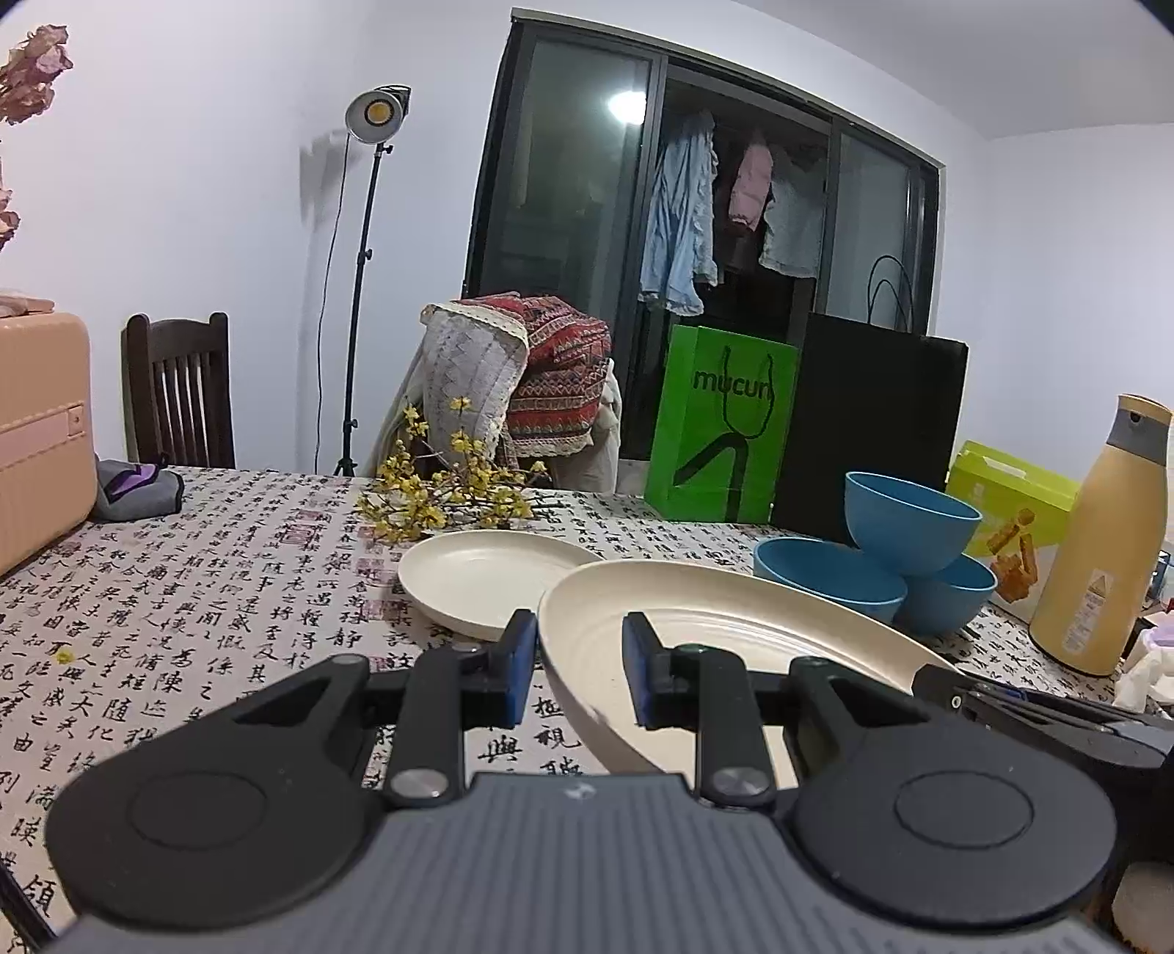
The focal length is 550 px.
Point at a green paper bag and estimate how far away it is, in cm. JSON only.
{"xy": [727, 392], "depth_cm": 72.7}
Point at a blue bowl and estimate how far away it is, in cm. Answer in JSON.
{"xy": [910, 528], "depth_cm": 42.0}
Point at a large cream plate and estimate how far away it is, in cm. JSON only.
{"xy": [764, 621], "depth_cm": 23.9}
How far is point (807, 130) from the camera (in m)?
2.225
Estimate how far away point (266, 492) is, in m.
0.644
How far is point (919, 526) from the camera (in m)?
0.414
